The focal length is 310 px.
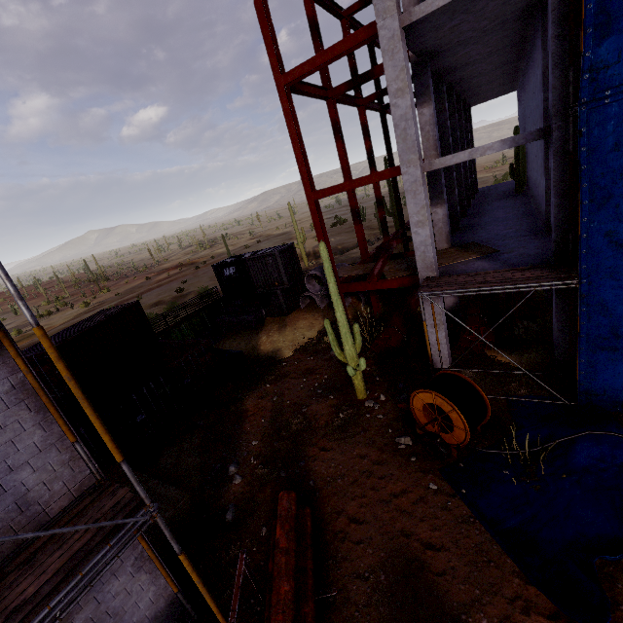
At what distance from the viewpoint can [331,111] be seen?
14438 mm

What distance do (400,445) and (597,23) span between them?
10.8m

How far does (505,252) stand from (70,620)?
15299mm

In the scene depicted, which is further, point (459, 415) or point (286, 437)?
point (286, 437)

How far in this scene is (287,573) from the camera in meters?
6.35

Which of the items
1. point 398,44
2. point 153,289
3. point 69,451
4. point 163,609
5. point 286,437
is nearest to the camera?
point 69,451

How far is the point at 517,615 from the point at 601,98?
10.1 meters

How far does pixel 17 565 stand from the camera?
4227 mm

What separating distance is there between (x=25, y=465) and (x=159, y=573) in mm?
3611

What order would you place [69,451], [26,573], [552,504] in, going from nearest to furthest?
1. [26,573]
2. [69,451]
3. [552,504]

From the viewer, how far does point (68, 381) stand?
3.77 meters

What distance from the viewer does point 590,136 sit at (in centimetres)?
672

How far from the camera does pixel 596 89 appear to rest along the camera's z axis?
6.39m

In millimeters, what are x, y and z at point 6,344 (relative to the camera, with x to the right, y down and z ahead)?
(-4328, 463, 4418)

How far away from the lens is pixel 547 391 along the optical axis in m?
10.1

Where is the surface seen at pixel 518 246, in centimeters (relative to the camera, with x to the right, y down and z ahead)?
(817, -256, 1230)

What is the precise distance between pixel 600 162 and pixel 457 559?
359 inches

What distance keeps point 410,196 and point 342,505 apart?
9754 mm

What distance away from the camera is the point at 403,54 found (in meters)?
9.05

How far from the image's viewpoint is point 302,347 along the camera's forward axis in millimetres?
17719

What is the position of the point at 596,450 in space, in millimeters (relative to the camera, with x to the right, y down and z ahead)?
(6855, 3340, 7500)

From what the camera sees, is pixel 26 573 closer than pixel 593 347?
Yes
